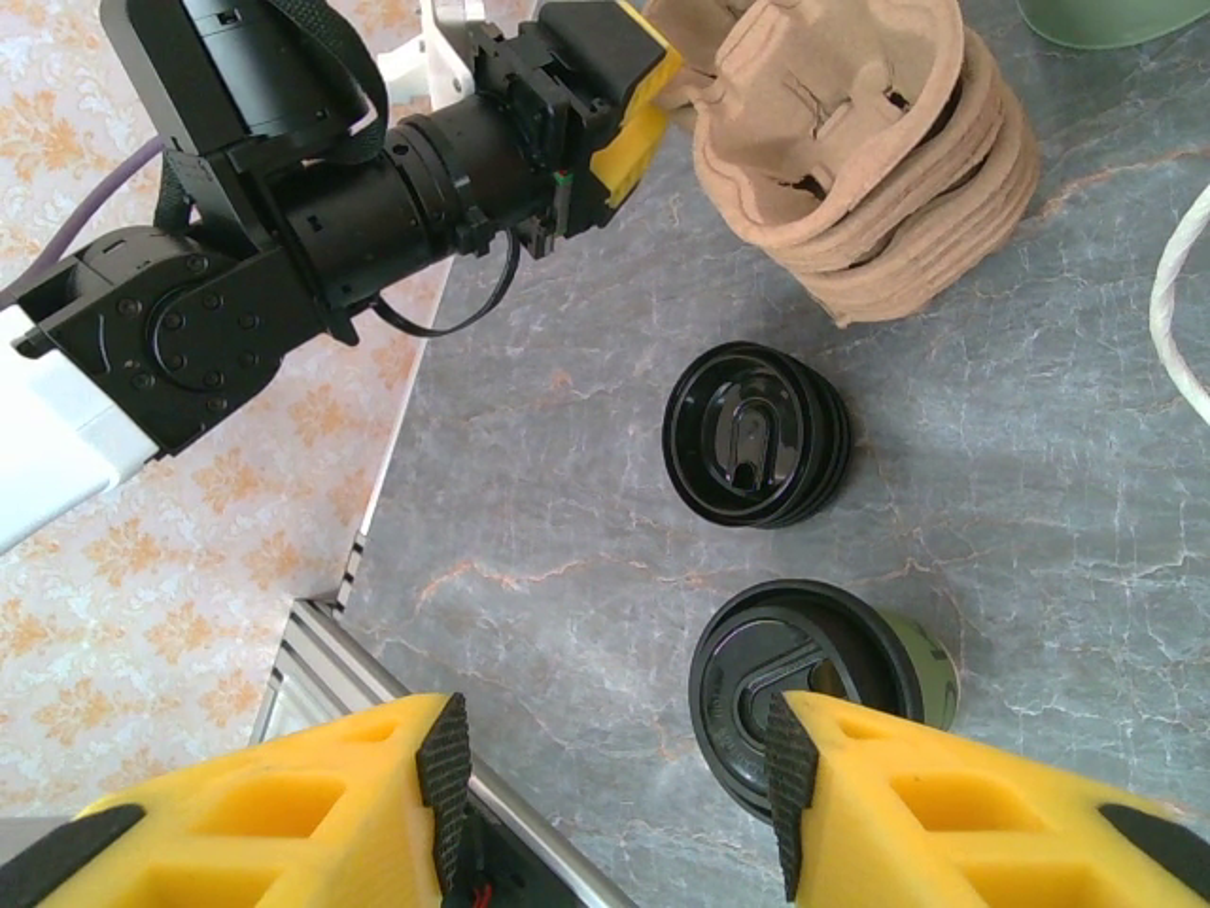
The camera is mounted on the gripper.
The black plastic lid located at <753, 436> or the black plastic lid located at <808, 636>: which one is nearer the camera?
the black plastic lid located at <808, 636>
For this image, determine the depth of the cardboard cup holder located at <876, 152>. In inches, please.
about 10.2 inches
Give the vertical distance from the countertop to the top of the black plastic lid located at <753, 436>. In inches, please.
about 2.7 inches
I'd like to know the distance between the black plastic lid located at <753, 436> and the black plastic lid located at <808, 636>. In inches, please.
about 5.2 inches
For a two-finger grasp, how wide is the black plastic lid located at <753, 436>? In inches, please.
about 3.7 inches
